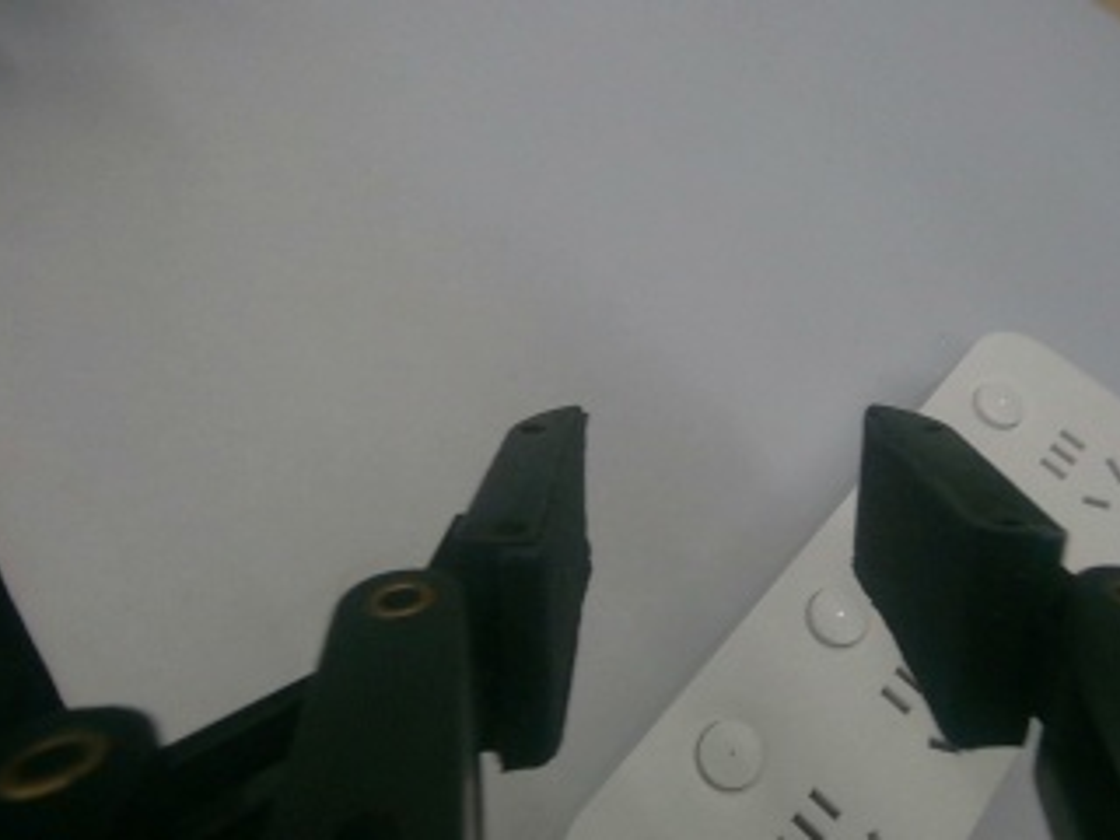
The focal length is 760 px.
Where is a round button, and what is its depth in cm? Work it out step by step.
Position in the image: (729, 747)
Opposite edges: (698, 756), (761, 756)
Apparent size = 761 - 698 = 63 px
Real size ≈ 1.4 cm
Depth = focal length · real size / apparent size = 760 · 1.4 / 63 = 16.9 cm
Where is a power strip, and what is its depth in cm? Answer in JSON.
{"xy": [796, 750], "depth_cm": 16.9}
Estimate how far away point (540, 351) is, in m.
0.251
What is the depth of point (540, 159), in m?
0.293
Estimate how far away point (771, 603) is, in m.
0.185
